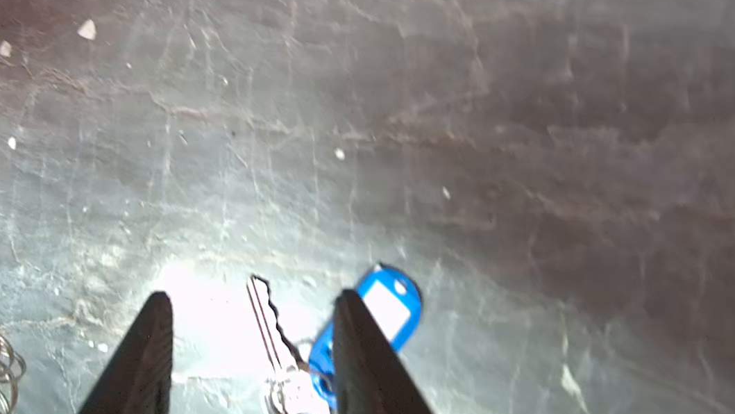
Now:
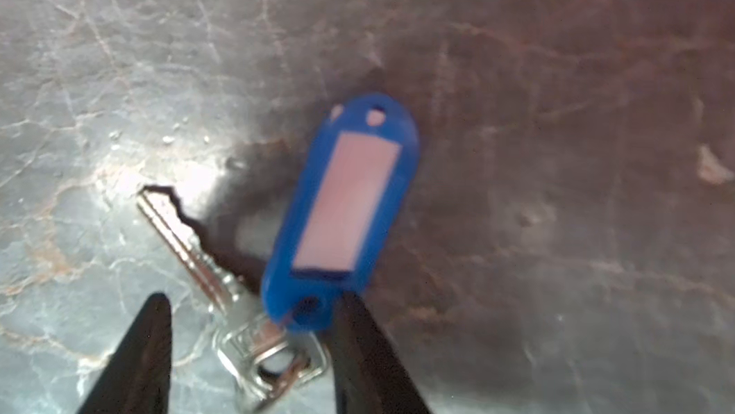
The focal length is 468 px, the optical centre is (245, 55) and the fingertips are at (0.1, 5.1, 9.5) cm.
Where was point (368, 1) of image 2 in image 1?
[405, 220]
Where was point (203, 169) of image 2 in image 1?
[289, 278]
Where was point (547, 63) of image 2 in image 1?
[491, 289]
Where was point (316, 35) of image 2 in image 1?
[373, 227]
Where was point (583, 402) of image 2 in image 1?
out of view
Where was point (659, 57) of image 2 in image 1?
[549, 307]
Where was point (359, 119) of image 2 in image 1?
[389, 281]
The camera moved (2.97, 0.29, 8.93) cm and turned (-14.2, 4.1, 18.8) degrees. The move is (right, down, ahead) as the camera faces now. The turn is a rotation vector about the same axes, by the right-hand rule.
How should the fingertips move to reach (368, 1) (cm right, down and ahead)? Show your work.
Same point in image 1: (405, 220)
Lens distortion: small, but non-square pixels can throw off triangulation
Depth by eye ≈ 8.8 cm
Right of the camera = (x - centre x) * depth / focal length = (368 - 245) * 8.8 / 468 = 2.3 cm
Down from the camera = (y - centre y) * depth / focal length = (1 - 55) * 8.8 / 468 = -1.0 cm
Offset = (right, down, depth) - fingertips = (2.3, -1.0, 8.8) - (0.1, 5.1, 9.5) = (2.2, -6.1, -0.7) cm
Between the fingers? no
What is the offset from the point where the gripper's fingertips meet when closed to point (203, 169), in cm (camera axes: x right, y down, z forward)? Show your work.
Same point in image 1: (289, 278)
Lens distortion: small
Corrected for the turn = (289, 278) rotated by (14.2, -4.1, -18.8) degrees = (299, 131)
Shift in x = 299 - 203 = 96 px
Pixels from centre = 299 - 245 = 54 px
Depth = (focal length * move right - pixels from centre * move ahead) / shift = (468 * 2.97 - 54 * 8.93) / 96 = (1389.96 - 482.22) / 96 = 907.74 / 96 = 9.5 cm
Right of the camera = (x - centre x) * depth / focal length = (203 - 245) * 9.5 / 468 = -0.9 cm
Down from the camera = (y - centre y) * depth / focal length = (169 - 55) * 9.5 / 468 = 2.3 cm
Offset = (right, down, depth) - fingertips = (-0.9, 2.3, 9.5) - (0.1, 5.1, 9.5) = (-1.0, -2.8, 0.0) cm
Between the fingers? no
